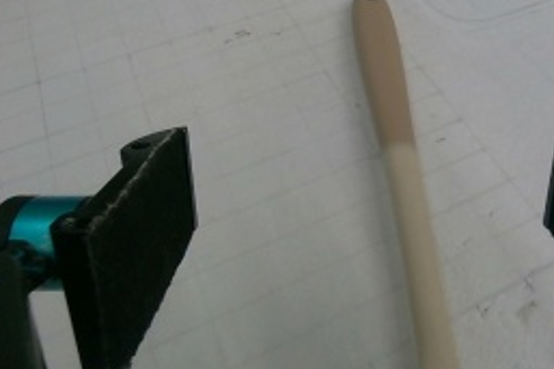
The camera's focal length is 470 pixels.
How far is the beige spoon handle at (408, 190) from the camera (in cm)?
20.3
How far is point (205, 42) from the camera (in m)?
0.266
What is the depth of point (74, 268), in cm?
6.5
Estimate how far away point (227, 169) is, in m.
0.218
